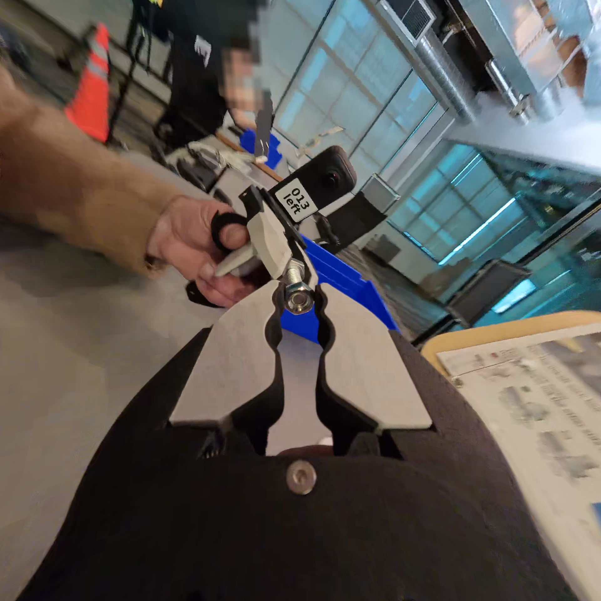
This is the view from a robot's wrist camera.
Prompt: how far past the surface at (572, 86) is the surface at (384, 103), depth-wise
Response: 1.54 m.

Prompt: What's the depth to the surface at (282, 122)?
Response: 4.44 m.

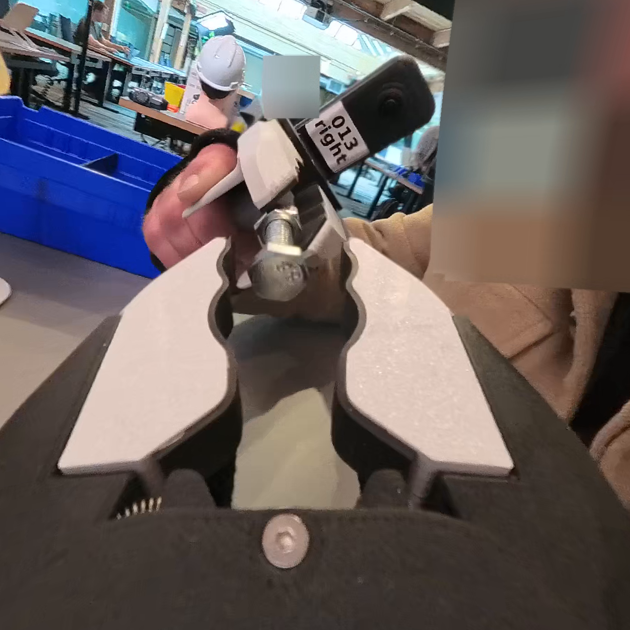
Prompt: What's the depth to the surface at (393, 367)?
Response: 0.08 m.

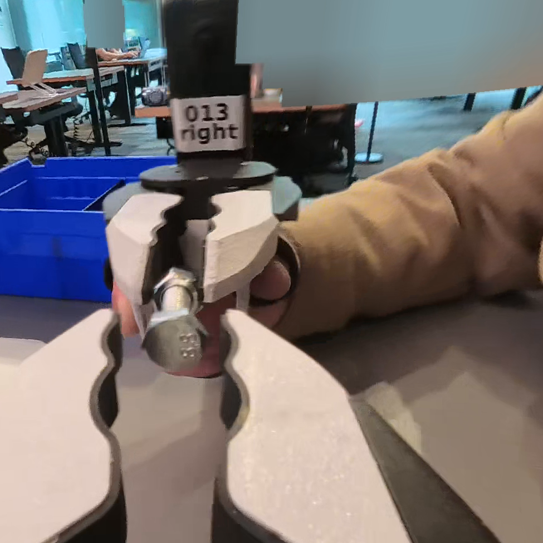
Prompt: What's the depth to the grey table at pixel (476, 454)?
Response: 0.30 m.

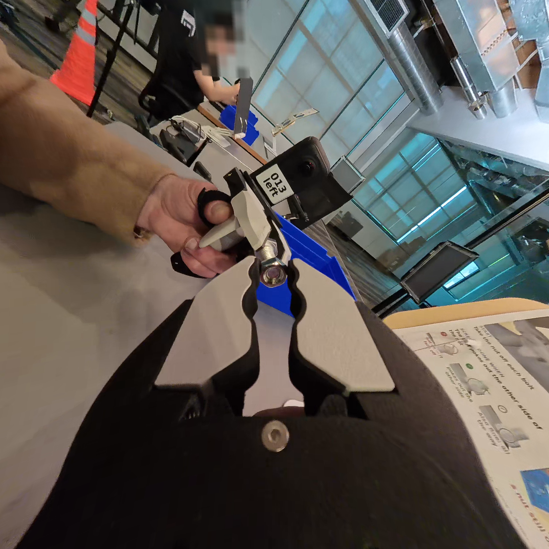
Prompt: What's the depth to the grey table at pixel (59, 297)?
Response: 0.23 m.

